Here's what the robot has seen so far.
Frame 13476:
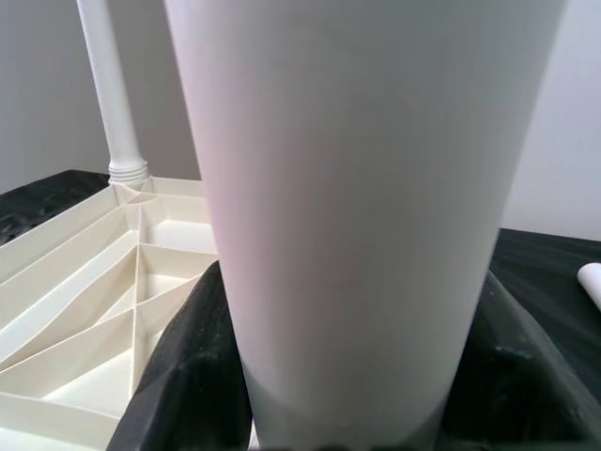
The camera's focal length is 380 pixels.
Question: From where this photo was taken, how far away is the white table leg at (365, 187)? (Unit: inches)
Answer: 1.9 inches

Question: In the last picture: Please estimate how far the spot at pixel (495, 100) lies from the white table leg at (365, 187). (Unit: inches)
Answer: 0.7 inches

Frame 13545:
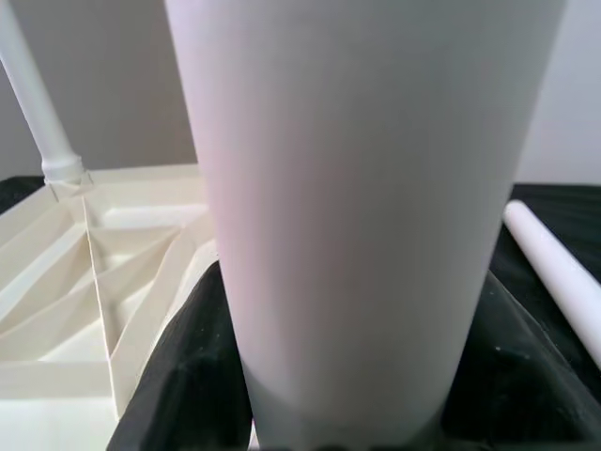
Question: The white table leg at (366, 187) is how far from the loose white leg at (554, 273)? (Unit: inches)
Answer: 10.6 inches

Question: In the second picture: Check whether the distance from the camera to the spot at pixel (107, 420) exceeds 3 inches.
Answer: yes

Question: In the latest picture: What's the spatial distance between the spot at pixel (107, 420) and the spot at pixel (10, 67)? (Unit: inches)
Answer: 14.6 inches

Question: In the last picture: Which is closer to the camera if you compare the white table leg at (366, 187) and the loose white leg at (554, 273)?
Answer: the white table leg

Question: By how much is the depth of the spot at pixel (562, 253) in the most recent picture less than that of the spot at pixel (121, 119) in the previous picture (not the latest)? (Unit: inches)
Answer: 6.4 inches

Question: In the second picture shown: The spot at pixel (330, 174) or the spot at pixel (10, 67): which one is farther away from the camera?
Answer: the spot at pixel (10, 67)

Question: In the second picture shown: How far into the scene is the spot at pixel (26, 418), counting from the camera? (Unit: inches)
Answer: 7.3 inches

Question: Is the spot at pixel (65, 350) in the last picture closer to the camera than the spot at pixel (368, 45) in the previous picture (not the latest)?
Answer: no

